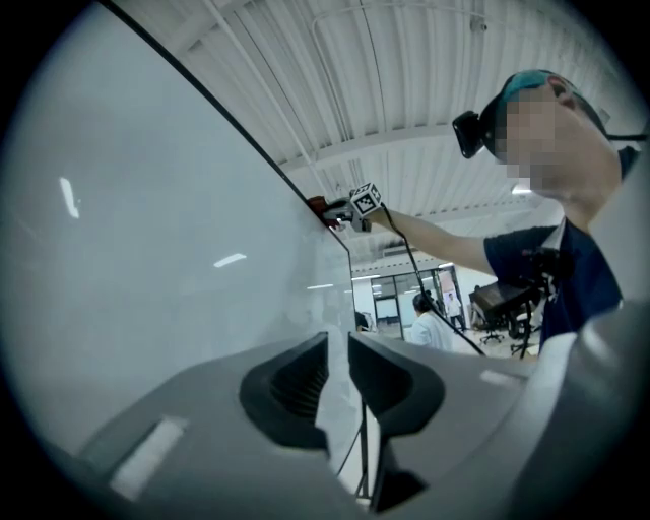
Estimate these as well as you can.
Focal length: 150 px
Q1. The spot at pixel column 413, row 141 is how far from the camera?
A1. The camera is 119.1 centimeters from the spot at pixel column 413, row 141.

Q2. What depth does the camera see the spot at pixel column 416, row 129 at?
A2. I'd estimate 117.9 centimeters.

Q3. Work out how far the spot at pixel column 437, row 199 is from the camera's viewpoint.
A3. Its depth is about 225.6 centimeters.

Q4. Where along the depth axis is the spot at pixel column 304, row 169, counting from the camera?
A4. Around 157.4 centimeters.

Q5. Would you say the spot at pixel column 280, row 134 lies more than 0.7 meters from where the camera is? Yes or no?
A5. yes

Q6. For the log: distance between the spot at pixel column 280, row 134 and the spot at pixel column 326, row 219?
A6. Around 139.4 centimeters.

